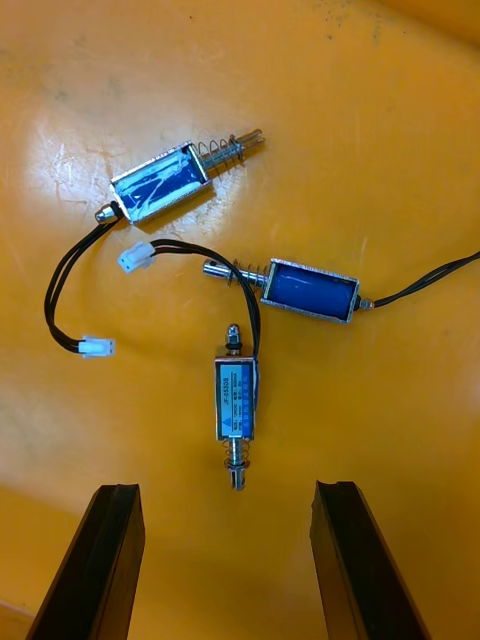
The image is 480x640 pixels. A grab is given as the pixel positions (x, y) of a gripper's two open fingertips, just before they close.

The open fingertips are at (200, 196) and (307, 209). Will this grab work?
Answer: No

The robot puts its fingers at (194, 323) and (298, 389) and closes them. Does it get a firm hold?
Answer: Yes

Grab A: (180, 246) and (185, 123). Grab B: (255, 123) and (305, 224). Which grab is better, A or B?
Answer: A

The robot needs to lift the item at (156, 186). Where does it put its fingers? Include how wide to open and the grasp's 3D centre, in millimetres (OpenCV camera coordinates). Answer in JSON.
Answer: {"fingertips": [[155, 127], [207, 227]], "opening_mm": 38, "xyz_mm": [-17, -46, 136]}

